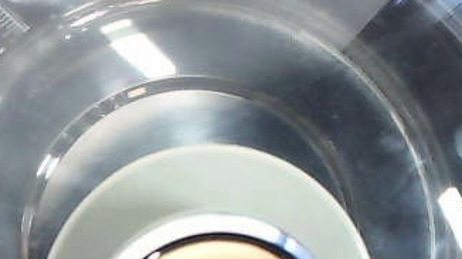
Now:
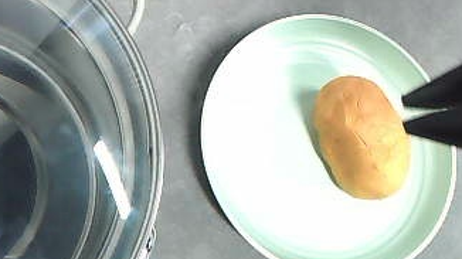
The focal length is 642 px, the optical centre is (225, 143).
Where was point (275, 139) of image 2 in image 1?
out of view
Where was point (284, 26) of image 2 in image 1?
out of view
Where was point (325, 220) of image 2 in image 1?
out of view
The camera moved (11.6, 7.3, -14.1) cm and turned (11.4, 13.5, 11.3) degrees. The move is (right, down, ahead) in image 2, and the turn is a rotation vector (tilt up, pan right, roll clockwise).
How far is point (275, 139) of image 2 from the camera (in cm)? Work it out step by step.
Match in image 1: out of view, so can't triangulate
Depth ≈ 49.1 cm
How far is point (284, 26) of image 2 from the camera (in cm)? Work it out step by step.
Match in image 1: out of view, so can't triangulate
Depth ≈ 49.0 cm
